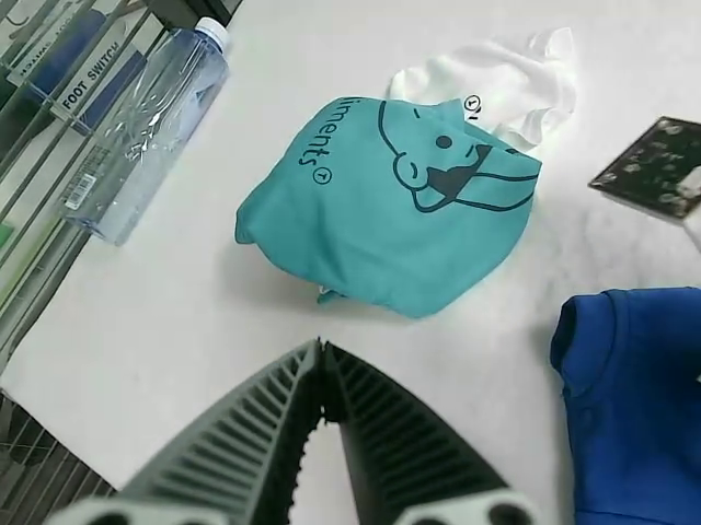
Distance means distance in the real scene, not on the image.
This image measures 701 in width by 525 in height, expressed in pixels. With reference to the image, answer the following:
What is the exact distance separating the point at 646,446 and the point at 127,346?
1.193 ft

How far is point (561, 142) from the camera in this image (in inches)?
13.07

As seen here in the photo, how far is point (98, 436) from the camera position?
1.228 ft

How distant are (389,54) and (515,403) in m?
0.307

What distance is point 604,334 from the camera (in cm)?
25.8

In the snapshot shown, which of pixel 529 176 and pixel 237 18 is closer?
pixel 529 176

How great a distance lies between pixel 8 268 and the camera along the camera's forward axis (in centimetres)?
50.7

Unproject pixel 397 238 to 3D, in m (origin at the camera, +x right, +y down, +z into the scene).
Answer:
(0.028, -0.015, 0.307)

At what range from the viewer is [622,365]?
25.2cm

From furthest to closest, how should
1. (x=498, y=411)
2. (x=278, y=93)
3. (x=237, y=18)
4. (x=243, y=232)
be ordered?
(x=237, y=18) > (x=278, y=93) > (x=243, y=232) > (x=498, y=411)

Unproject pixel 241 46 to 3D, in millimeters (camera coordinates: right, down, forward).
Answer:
(-115, -226, 517)

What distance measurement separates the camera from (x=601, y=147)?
32.0 centimetres

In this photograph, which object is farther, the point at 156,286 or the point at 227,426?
the point at 156,286

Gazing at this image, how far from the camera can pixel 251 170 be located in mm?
436

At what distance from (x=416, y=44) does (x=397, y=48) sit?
1.7cm

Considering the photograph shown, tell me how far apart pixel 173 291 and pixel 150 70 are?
218 millimetres

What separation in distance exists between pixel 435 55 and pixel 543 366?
0.267 meters

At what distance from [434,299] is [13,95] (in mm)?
491

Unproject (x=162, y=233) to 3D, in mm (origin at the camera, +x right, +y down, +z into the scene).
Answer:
(-170, -26, 445)

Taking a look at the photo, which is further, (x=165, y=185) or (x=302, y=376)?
(x=165, y=185)

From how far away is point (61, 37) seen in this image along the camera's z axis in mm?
500

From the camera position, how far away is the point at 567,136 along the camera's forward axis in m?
0.333

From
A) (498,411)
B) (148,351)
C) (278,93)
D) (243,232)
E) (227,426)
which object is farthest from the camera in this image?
(278,93)
